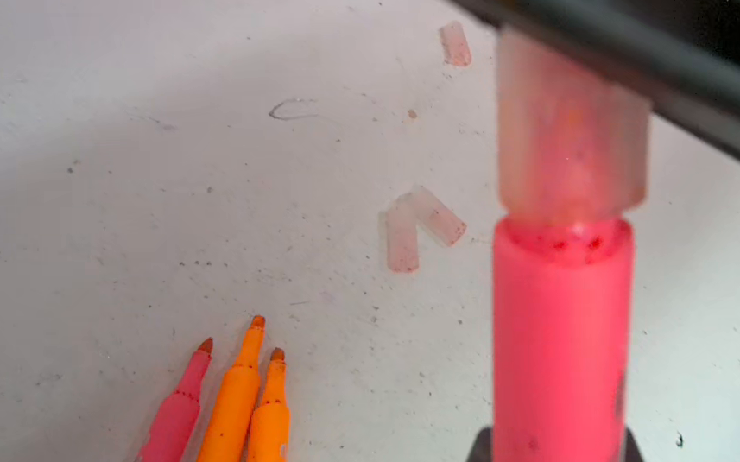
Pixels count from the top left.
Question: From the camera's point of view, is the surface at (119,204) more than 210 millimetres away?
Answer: Yes.

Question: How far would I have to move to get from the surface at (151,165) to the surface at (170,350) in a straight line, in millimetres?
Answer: 102 millimetres.

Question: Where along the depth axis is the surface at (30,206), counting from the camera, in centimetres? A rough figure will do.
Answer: 34 centimetres.

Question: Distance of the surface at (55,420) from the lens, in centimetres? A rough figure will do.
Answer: 29 centimetres.

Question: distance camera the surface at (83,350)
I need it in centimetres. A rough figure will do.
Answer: 30 centimetres.

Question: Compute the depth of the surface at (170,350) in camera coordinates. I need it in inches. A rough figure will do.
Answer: 12 inches.

